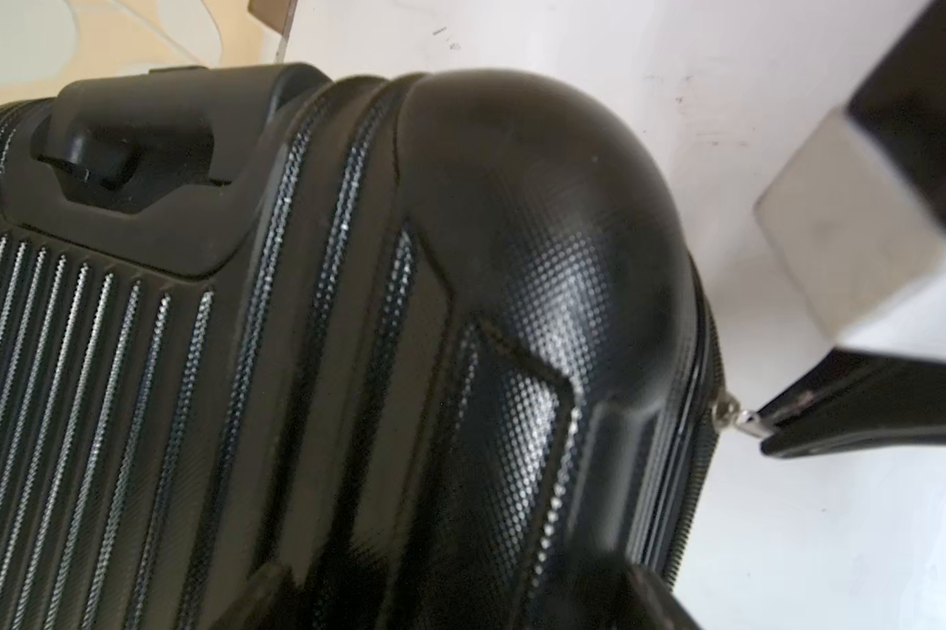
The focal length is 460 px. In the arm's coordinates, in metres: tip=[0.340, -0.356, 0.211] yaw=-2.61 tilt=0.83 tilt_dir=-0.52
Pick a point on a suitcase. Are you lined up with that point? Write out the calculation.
Suitcase: pixel (297, 321)
Going straight down, the gripper lands at: (455, 585)
Offset right in the image ≈ -0.029 m
Offset up in the image ≈ 0.053 m
Image right, in the arm's axes = (cos(yaw), sin(yaw)) = (cos(-2.61), sin(-2.61)) = (-0.862, -0.507)
Image up, in the arm's axes = (-sin(yaw), cos(yaw)) = (0.507, -0.862)
Move = offset right × image right + offset up × image up = -0.029 × (-0.862, -0.507) + 0.053 × (0.507, -0.862) = (0.052, -0.031) m
New position = tip + move = (0.340, -0.356) + (0.052, -0.031) = (0.392, -0.387) m
Distance to move = √(0.052² + (-0.031)²) = 0.061 m
Lined up (within 0.02 m)? 0.061 ≥ 0.02, so no
